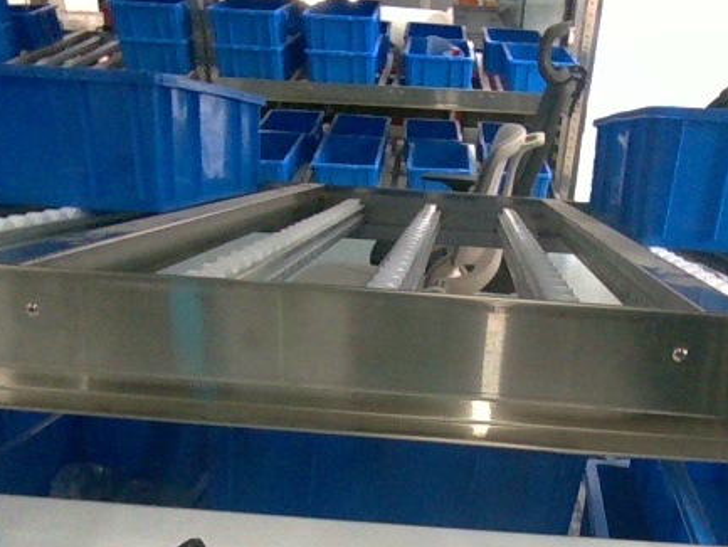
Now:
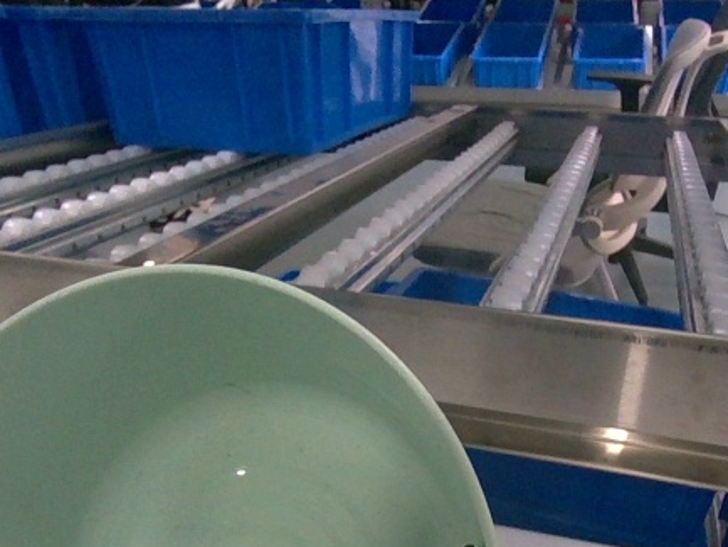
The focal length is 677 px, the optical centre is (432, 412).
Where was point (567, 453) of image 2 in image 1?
[439, 433]
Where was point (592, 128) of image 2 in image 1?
[431, 205]
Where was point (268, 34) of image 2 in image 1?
[116, 93]
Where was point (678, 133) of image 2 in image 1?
[507, 210]
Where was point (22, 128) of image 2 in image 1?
out of view
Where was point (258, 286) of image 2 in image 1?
moved
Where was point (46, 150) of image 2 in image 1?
out of view
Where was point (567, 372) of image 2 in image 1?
[434, 344]
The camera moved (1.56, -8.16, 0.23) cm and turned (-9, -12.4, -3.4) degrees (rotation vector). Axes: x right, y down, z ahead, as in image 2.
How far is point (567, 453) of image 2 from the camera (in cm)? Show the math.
Match in image 1: (439, 433)
Lens distortion: small
Corrected for the turn = (439, 433) rotated by (9, 12.4, 3.4) degrees = (591, 330)
Shift in y = 330 − 453 = -123 px
Pixels from centre = 330 − 412 = -82 px
Depth = (focal length × move down − pixels from centre × move ahead) ÷ shift = (677 × (-8.16) − (-82) × 0.23) ÷ (-123) = (-5524.32 − (-18.86)) ÷ (-123) = -5505.46 ÷ (-123) = 44.8 cm
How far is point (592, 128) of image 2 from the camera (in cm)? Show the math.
Match in image 1: (431, 205)
Lens distortion: small
Corrected for the turn = (431, 205) rotated by (9, 12.4, 3.4) degrees = (602, 79)
Shift in y = 79 − 128 = -49 px
Pixels from centre = 79 − 412 = -333 px
Depth = (focal length × move down − pixels from centre × move ahead) ÷ shift = (677 × (-8.16) − (-333) × 0.23) ÷ (-49) = (-5524.32 − (-76.59)) ÷ (-49) = -5447.73 ÷ (-49) = 111.2 cm
